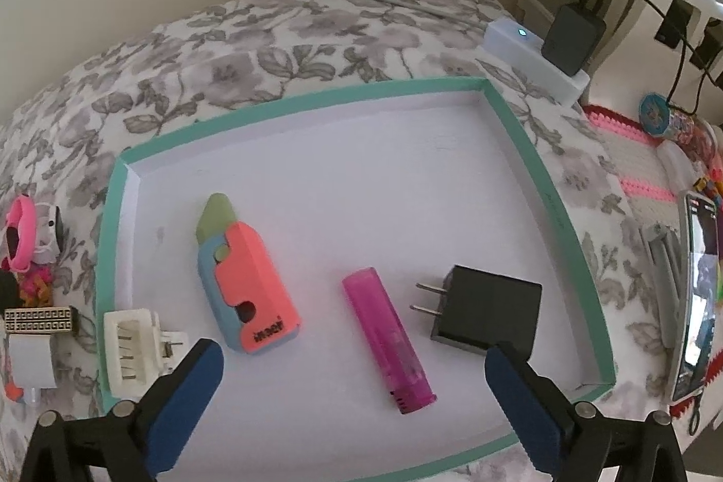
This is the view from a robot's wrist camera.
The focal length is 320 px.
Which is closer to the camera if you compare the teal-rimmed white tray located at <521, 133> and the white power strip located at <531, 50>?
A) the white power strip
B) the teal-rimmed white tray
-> B
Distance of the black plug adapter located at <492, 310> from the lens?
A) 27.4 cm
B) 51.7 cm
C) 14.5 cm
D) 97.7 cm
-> C
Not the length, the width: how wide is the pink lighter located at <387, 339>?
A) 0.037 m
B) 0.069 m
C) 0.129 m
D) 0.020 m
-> D
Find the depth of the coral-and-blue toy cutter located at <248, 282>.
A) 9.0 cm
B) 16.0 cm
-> B
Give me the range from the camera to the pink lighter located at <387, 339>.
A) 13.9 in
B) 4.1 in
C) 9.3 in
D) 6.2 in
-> D
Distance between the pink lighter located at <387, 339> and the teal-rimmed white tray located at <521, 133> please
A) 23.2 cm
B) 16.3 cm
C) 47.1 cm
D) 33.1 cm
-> B
